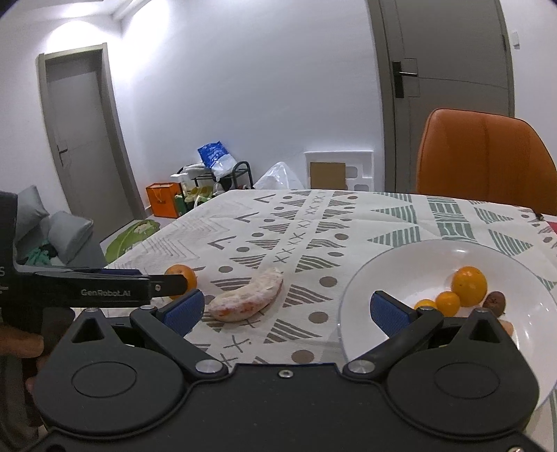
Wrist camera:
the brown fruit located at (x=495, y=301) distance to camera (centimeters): 16.8
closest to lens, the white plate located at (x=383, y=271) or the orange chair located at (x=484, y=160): white plate
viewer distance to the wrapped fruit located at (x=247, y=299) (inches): 9.4
